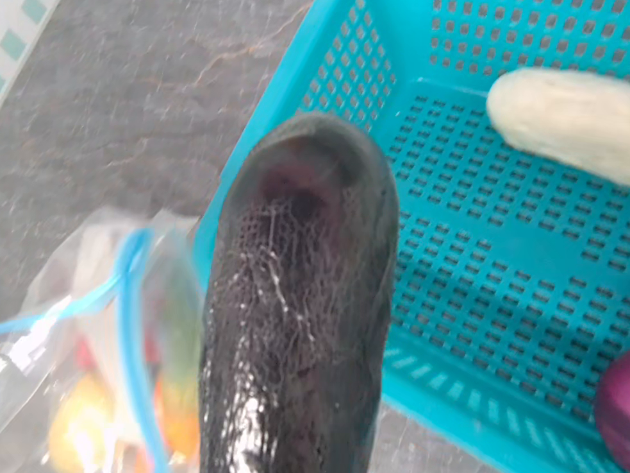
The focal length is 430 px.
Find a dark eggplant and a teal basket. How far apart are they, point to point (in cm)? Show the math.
Dark eggplant: pixel (303, 262), depth ≈ 8.0 cm
Teal basket: pixel (547, 262), depth ≈ 28.8 cm
Gap in the image plane ≈ 17.6 cm
Depth gap = 28.8 − 8.0 = 20.8 cm
Straight-line distance = √(gap in the image plane² + depth gap²) = √(17.6² + 20.8²) = 27.2 cm
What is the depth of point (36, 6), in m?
0.638
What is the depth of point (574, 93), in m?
0.262
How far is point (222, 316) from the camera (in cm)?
8.5
